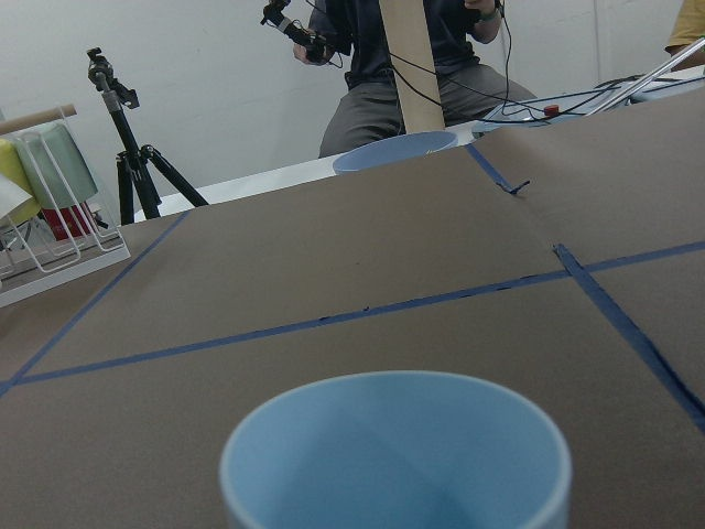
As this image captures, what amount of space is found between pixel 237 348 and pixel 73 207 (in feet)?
1.35

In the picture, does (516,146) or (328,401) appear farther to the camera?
(516,146)

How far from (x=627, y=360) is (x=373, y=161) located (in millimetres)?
660

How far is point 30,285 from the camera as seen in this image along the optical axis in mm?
548

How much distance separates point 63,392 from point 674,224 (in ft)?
1.40

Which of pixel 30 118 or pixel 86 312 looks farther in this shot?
pixel 30 118

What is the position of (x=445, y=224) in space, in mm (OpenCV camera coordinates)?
(81, -38, 447)

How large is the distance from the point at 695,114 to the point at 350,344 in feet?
1.64

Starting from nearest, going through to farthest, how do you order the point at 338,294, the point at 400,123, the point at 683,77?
1. the point at 338,294
2. the point at 683,77
3. the point at 400,123

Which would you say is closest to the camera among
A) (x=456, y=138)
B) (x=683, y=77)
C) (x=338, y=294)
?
(x=338, y=294)

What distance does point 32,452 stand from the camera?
0.946 feet

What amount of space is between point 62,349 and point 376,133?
1.17m

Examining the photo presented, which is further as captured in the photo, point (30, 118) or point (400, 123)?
point (400, 123)

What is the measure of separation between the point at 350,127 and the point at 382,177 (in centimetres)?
83.8

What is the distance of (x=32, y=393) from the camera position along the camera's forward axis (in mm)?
351

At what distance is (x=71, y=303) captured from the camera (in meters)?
0.50

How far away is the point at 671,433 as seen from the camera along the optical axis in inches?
7.70

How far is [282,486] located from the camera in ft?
0.54

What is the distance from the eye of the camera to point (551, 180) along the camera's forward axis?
0.48 m

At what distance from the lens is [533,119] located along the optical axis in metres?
1.03

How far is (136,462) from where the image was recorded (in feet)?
0.85

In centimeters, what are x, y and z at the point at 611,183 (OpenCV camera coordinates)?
(22.1, -7.2, 43.8)

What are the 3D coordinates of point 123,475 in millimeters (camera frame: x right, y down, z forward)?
(-113, 102, 251)
